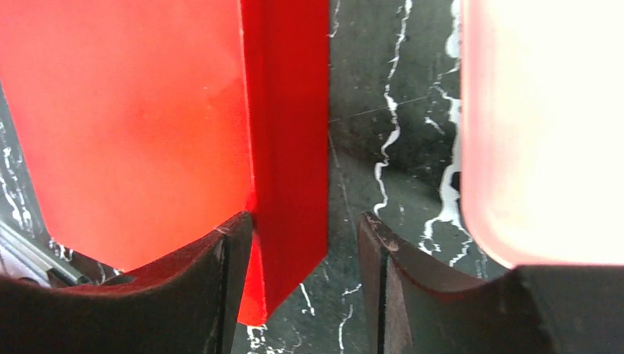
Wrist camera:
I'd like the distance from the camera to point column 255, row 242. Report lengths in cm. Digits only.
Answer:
15.4
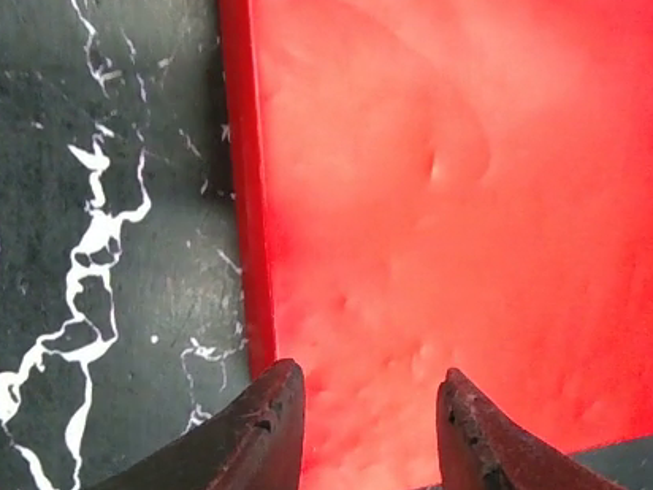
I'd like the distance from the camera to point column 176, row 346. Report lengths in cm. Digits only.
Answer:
26.7
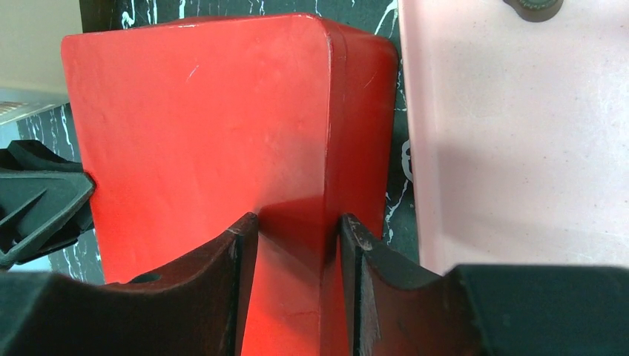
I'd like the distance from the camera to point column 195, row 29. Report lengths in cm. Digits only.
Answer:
14.3
